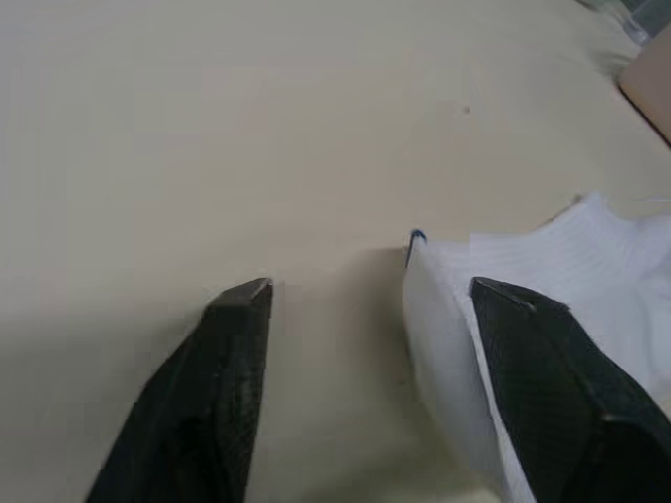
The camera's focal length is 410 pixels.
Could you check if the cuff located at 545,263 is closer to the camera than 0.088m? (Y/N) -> N.
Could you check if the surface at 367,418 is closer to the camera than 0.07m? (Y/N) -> N.
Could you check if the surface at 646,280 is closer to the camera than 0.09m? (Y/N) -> N.
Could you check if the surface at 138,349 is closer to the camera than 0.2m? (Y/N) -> Y.
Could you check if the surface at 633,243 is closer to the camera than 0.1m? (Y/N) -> N.
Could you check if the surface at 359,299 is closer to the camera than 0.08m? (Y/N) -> N.
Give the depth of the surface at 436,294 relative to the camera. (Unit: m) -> 0.095
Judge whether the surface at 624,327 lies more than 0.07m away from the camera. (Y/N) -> Y.
